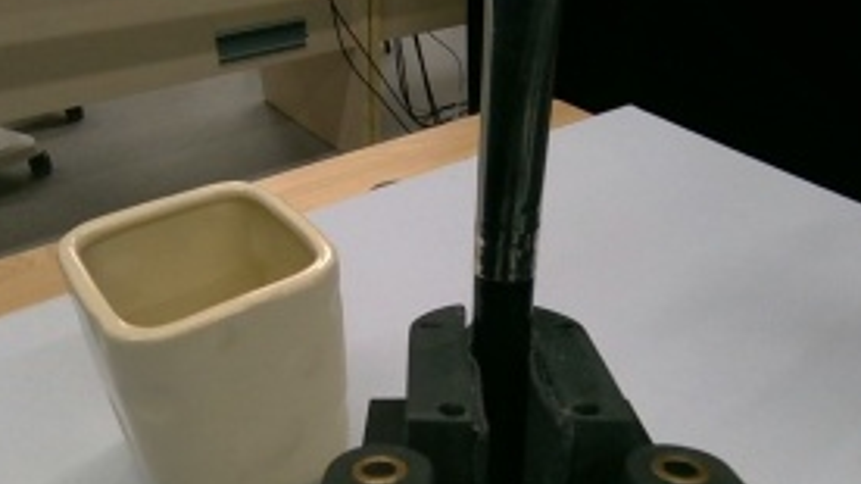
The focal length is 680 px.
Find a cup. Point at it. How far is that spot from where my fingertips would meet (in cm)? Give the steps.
Where the fingertips would meet: pixel (483, 363), depth ≈ 11.2 cm
Cup: pixel (204, 270), depth ≈ 27.8 cm
Ahead = object depth − fingertip depth = 27.8 − 11.2 = 16.6 cm
Right of the fingertips ≈ -9.9 cm
Down from the fingertips ≈ -2.9 cm
Straight-line distance = √(ahead² + right² + down²) = √(16.6² + (-9.9)² + (-2.9)²) = 19.5 cm
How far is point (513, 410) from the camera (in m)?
0.090
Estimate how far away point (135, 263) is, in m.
0.259
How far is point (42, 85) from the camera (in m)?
1.238
